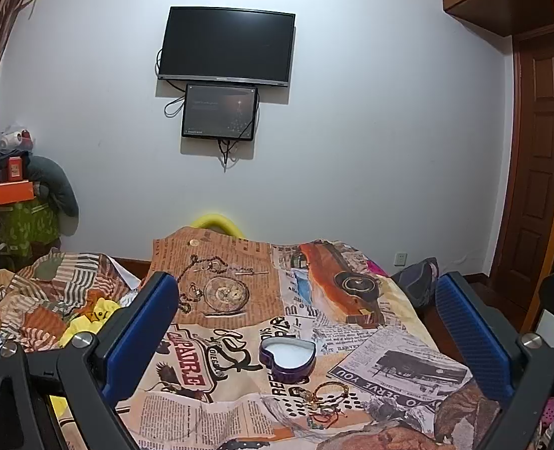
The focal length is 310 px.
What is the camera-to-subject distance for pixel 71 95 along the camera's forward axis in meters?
1.453

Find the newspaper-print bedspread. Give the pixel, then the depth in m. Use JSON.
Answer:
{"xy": [226, 415], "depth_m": 0.389}

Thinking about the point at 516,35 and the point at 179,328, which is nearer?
the point at 179,328

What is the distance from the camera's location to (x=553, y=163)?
52.93 inches

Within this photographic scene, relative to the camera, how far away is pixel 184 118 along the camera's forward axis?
150.5 centimetres

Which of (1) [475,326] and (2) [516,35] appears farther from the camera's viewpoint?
(2) [516,35]

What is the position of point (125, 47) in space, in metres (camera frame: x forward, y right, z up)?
(1.425, -0.918, 0.987)

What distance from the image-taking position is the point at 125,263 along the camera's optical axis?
1147mm

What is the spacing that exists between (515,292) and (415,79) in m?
1.651

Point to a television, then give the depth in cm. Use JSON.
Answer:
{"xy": [226, 46], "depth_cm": 142.8}

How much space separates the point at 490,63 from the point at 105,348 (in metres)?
2.555

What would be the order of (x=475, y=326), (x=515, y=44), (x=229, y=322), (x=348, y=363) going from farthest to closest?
(x=515, y=44) > (x=229, y=322) > (x=348, y=363) > (x=475, y=326)

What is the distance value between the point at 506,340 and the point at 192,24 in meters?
1.793

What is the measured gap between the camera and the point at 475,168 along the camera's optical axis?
1.841 meters

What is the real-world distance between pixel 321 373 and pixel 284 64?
1494mm

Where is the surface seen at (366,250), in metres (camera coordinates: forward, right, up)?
(1.902, 0.561, -0.169)

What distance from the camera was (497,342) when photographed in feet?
0.228

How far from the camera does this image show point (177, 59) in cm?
141.8

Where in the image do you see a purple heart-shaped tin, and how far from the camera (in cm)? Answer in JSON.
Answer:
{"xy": [287, 357], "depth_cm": 51.3}

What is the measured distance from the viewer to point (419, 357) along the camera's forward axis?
0.504 m
